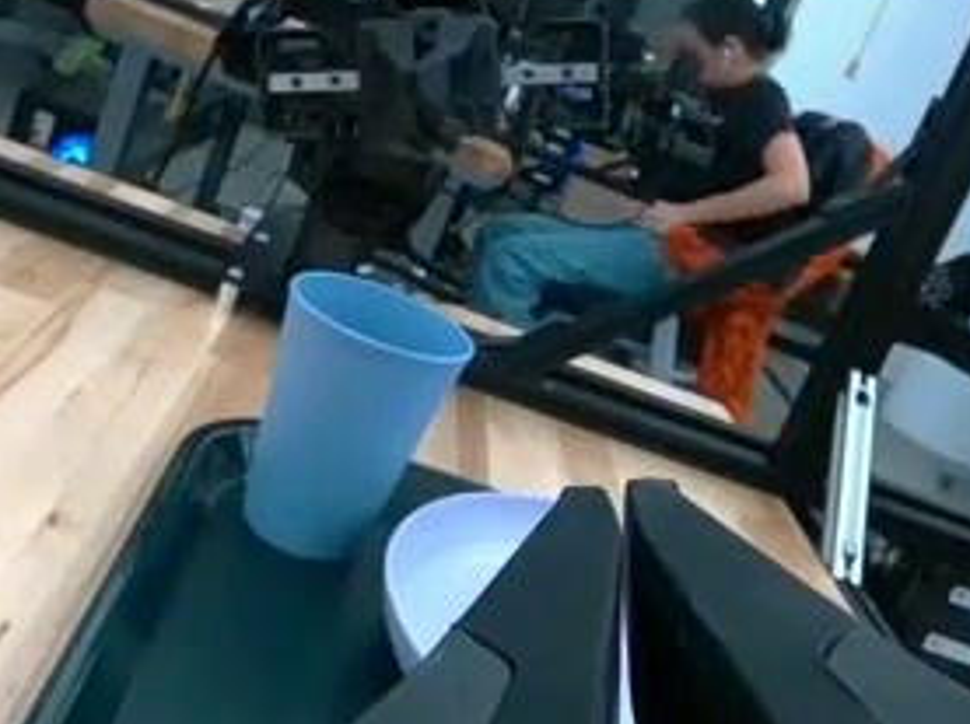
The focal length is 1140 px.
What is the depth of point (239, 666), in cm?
40.3
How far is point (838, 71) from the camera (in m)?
4.577
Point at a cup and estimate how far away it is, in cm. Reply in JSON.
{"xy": [372, 355], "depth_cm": 45.0}
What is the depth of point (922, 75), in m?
4.514
